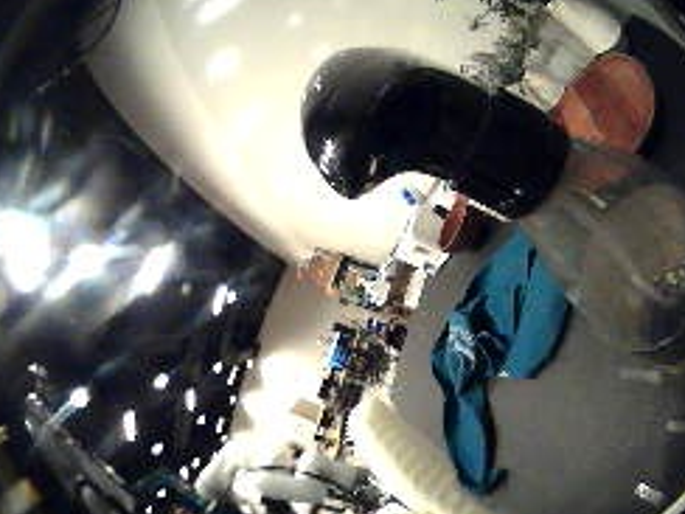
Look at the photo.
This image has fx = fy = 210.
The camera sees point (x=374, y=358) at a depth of 4.5 meters.
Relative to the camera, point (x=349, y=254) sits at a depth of 2.8 meters.
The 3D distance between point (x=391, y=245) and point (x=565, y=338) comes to 1.8 meters.
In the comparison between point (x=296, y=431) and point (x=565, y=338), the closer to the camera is point (x=565, y=338).
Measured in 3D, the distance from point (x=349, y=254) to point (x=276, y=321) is 4.5 meters.
